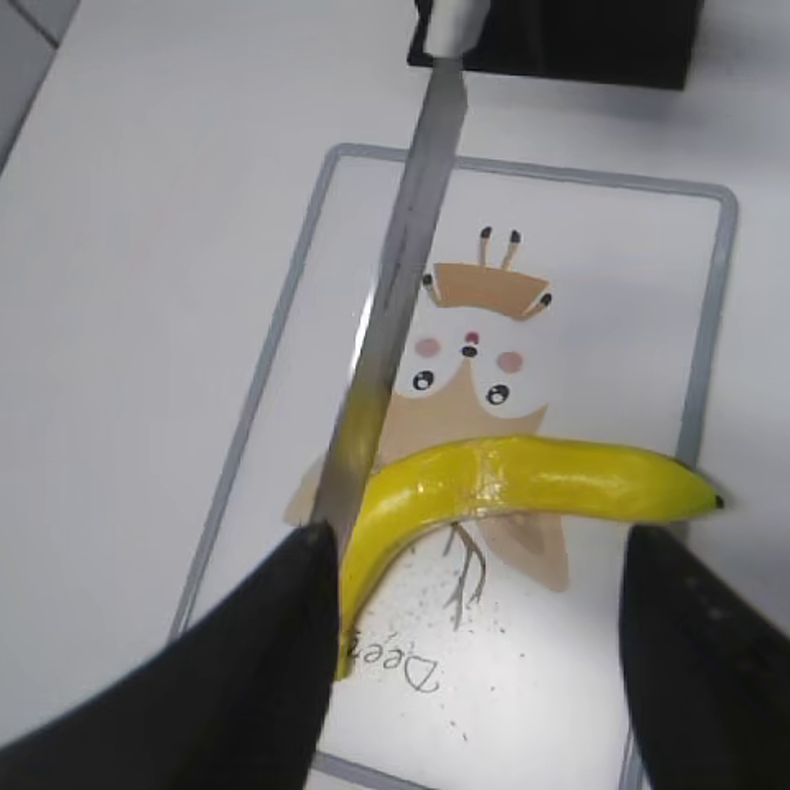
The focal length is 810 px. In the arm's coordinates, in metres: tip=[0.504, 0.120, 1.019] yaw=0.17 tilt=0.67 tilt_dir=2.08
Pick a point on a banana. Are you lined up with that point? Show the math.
Banana: at (476, 478)
Spot straight below the gripper: (613, 593)
Offset right in the image ≈ -0.054 m
Offset up in the image ≈ 0.047 m
Image right, in the arm's axes = (cos(yaw), sin(yaw)) = (cos(0.17), sin(0.17)) = (0.986, 0.169)
Image up, in the arm's axes = (-sin(yaw), cos(yaw)) = (-0.169, 0.986)
Move = offset right × image right + offset up × image up = -0.054 × (0.986, 0.169) + 0.047 × (-0.169, 0.986) = (-0.061, 0.037) m
Goal = tip + move = (0.504, 0.120) + (-0.061, 0.037) = (0.443, 0.157) m
Length of the move = √((-0.061)² + 0.037²) = 0.071 m
Lined up (within 0.02 m)? 0.071 ≥ 0.02, so no
